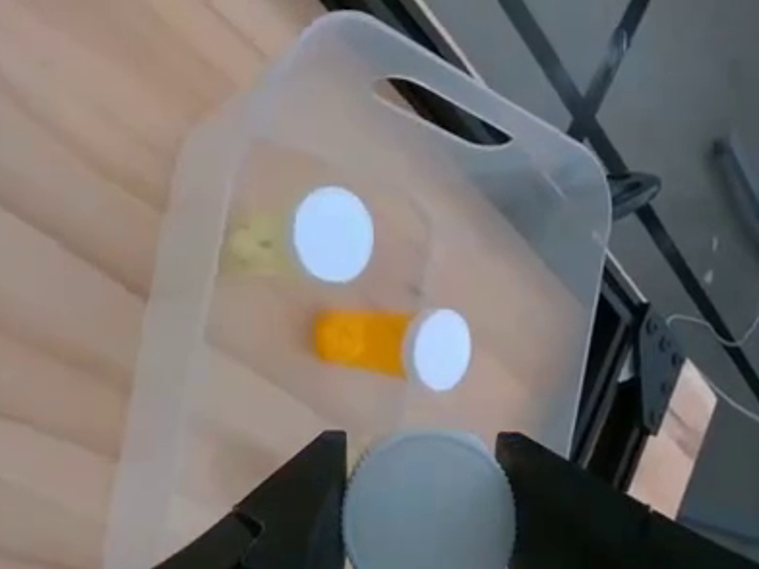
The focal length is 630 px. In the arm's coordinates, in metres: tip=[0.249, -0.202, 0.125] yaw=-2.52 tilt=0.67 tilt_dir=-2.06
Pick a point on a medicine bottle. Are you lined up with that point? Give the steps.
Medicine bottle: at (428, 519)
Going straight down, the gripper lands at: (184, 379)
Gap right in the image ≈ -0.011 m (measured in the arm's xy plane; from this camera angle, the point appears right of the landing spot)
Gap up in the image ≈ -0.005 m
Image right, in the arm's axes = (cos(yaw), sin(yaw)) = (cos(-2.52), sin(-2.52)) = (-0.813, -0.582)
Image up, in the arm's axes = (-sin(yaw), cos(yaw)) = (0.582, -0.813)
Move = gap right × image right + gap up × image up = -0.011 × (-0.813, -0.582) + (-0.005) × (0.582, -0.813) = (0.006, 0.010) m
New position = tip + move = (0.249, -0.202) + (0.006, 0.010) = (0.255, -0.192) m
Distance to move = √(0.006² + 0.010²) = 0.012 m
Lined up (within 0.02 m)? 0.012 < 0.02, so yes
